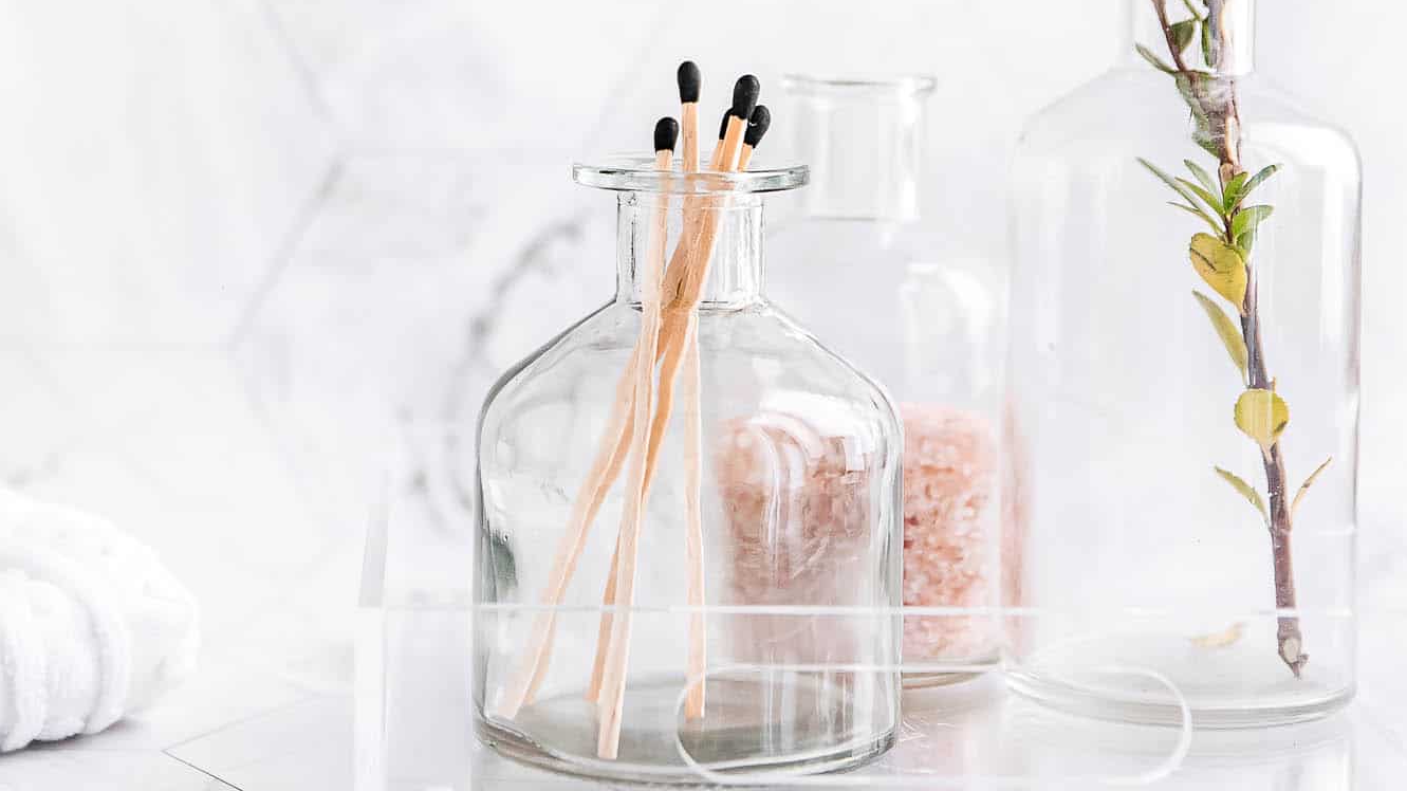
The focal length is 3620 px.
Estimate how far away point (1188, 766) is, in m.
0.66
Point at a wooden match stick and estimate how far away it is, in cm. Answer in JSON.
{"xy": [660, 421], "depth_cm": 65.3}
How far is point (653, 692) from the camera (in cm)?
65.0
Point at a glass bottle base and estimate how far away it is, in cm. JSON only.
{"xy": [708, 742], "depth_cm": 64.5}
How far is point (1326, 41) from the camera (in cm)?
82.7
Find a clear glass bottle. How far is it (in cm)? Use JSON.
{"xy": [1180, 367], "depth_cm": 67.8}
